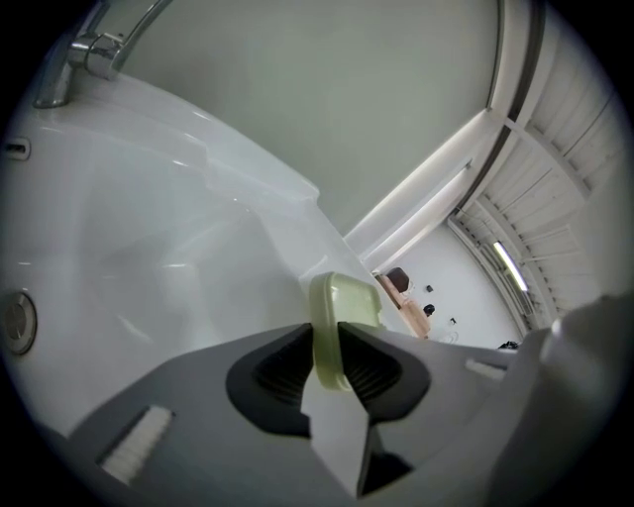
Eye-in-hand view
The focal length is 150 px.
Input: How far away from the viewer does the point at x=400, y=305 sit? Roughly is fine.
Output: 1.66 meters or so.
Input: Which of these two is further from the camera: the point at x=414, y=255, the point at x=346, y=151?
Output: Looks like the point at x=414, y=255.
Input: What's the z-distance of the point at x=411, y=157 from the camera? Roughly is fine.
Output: The point at x=411, y=157 sits about 0.74 meters away.
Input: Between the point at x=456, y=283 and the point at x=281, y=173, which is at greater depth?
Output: The point at x=456, y=283 is further away.
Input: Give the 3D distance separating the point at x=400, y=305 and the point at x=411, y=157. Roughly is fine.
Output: They're about 1.62 meters apart.
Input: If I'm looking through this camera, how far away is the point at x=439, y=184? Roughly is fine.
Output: 0.86 meters, roughly.
